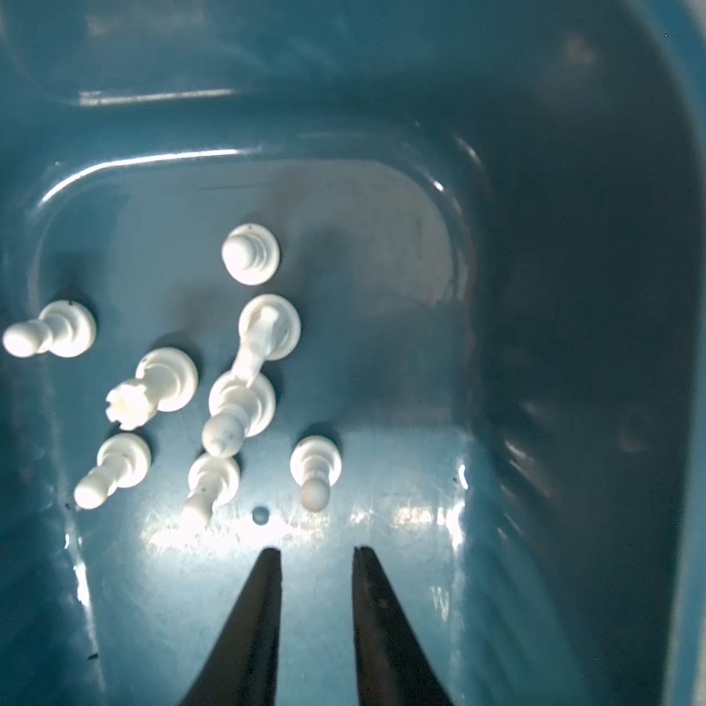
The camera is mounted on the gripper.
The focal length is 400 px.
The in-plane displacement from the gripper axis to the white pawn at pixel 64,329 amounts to 7.0 centimetres left and 4.0 centimetres up.
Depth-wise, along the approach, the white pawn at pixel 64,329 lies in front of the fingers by 4.1 centimetres.
